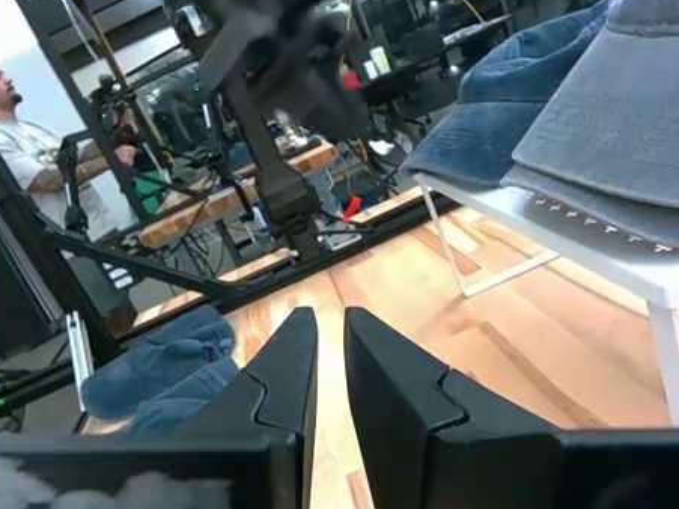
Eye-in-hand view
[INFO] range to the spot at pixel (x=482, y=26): 427.0 centimetres
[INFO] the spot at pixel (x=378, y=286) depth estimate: 65.8 centimetres
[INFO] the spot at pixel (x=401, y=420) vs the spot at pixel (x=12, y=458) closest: the spot at pixel (x=12, y=458)
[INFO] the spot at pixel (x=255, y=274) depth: 82.9 centimetres
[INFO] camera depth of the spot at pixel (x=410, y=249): 72.3 centimetres
